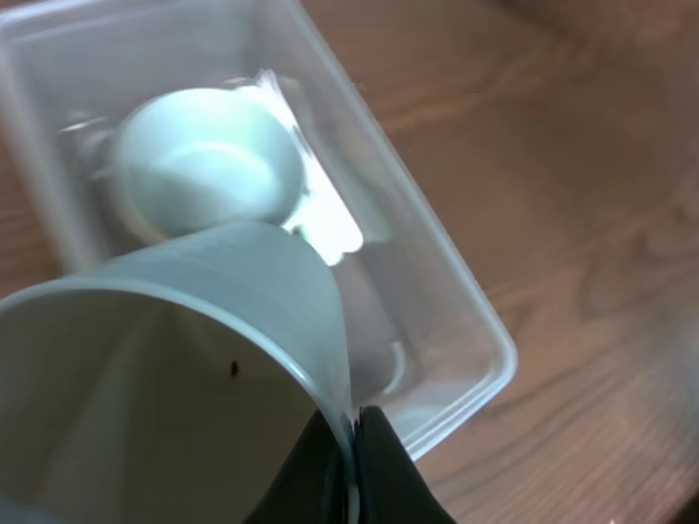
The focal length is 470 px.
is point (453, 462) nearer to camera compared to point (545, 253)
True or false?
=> true
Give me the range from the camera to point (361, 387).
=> 336 mm
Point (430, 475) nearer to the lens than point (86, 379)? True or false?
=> false
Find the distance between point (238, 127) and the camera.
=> 332 mm
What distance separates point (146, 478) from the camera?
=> 128 mm
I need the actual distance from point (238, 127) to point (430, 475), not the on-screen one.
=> 279 mm
